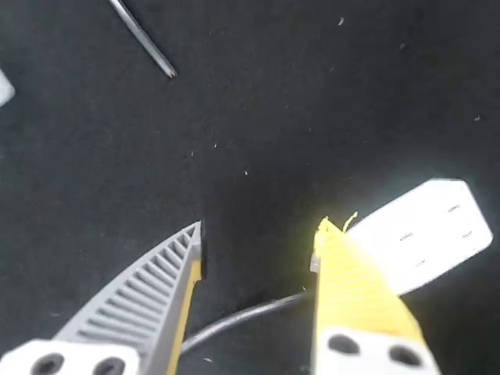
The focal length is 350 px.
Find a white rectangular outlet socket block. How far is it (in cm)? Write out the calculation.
Pixel: (425, 234)
Opposite edges: (400, 196), (446, 272)
Size in pixels = sqrt((446 - 400)**2 + (272 - 196)**2) = 89 px
Actual size ~ 3.2 cm
Depth = focal length * actual size / size in pixels = 350 * 3.2 / 89 = 12.6 cm
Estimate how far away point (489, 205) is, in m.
0.158
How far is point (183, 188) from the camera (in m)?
0.154
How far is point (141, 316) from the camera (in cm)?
8.4
